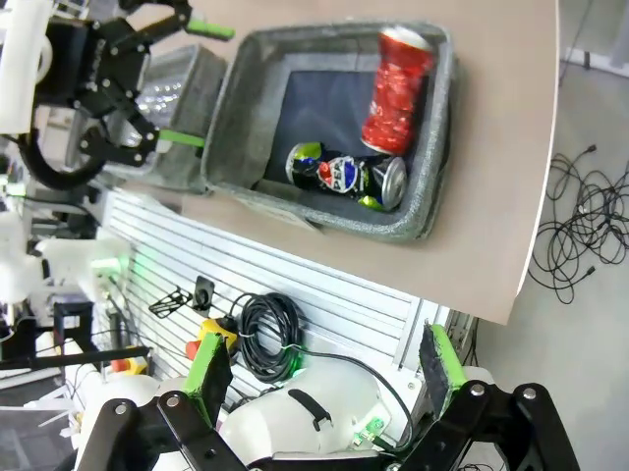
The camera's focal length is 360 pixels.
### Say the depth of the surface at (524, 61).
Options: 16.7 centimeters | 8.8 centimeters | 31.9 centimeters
31.9 centimeters

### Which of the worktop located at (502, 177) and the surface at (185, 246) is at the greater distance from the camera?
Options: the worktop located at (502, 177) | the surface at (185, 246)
the surface at (185, 246)

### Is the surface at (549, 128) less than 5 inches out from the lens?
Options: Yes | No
No

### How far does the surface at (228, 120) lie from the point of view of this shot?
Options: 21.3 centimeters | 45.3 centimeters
45.3 centimeters

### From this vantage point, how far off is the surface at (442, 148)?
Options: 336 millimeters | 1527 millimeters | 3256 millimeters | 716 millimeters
336 millimeters

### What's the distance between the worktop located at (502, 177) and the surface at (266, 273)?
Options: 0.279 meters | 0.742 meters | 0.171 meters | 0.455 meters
0.455 meters

